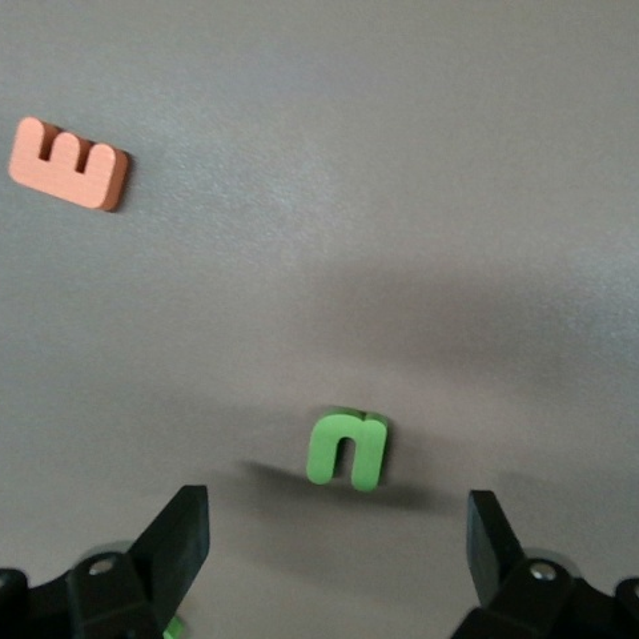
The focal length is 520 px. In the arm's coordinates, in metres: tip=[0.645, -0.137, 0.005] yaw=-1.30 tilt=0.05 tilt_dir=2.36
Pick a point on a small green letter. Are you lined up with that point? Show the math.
Small green letter: at (369, 453)
Going straight down, the gripper lands at: (340, 506)
Offset right in the image ≈ 0.010 m
Offset up in the image ≈ 0.022 m
Image right, in the arm's axes = (cos(yaw), sin(yaw)) = (cos(-1.30), sin(-1.30)) = (0.267, -0.964)
Image up, in the arm's axes = (-sin(yaw), cos(yaw)) = (0.964, 0.267)
Move = offset right × image right + offset up × image up = 0.010 × (0.267, -0.964) + 0.022 × (0.964, 0.267) = (0.024, -0.004) m
Target = tip + move = (0.645, -0.137) + (0.024, -0.004) = (0.669, -0.141) m
Length of the move = √(0.024² + (-0.004)²) = 0.024 m
Lined up (within 0.02 m)? 0.024 ≥ 0.02, so no
